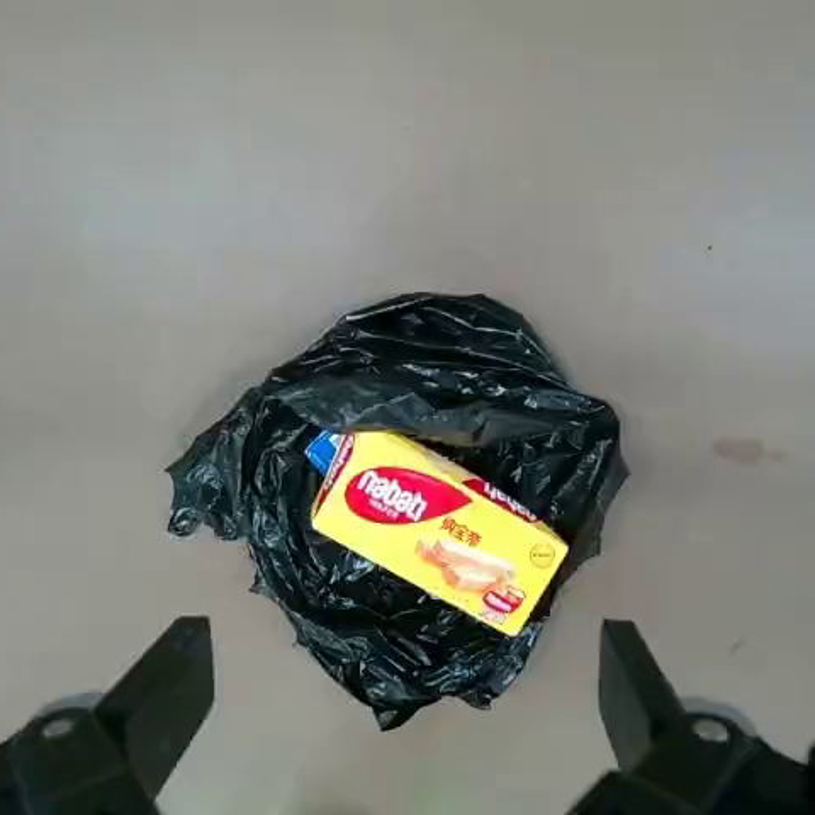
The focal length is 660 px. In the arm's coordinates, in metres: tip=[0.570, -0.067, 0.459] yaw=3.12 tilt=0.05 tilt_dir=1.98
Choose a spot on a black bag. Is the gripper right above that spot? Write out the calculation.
Black bag: pixel (450, 372)
Going straight down, the gripper lands at: (431, 409)
Offset right in the picture: about 0.015 m
Offset up in the picture: about 0.017 m
Picture right, in the arm's axes = (cos(yaw), sin(yaw)) = (cos(3.12), sin(3.12)) = (-1.000, 0.022)
Picture up, in the arm's axes = (-sin(yaw), cos(yaw)) = (-0.022, -1.000)
Move = offset right * picture right + offset up * picture up = 0.015 * (-1.000, 0.022) + 0.017 * (-0.022, -1.000) = (-0.015, -0.017) m
Target = tip + move = (0.570, -0.067) + (-0.015, -0.017) = (0.555, -0.084) m
Distance to move = sqrt((-0.015)^2 + (-0.017)^2) = 0.023 m
Lined up (within 0.02 m)? 0.023 >= 0.02, so no
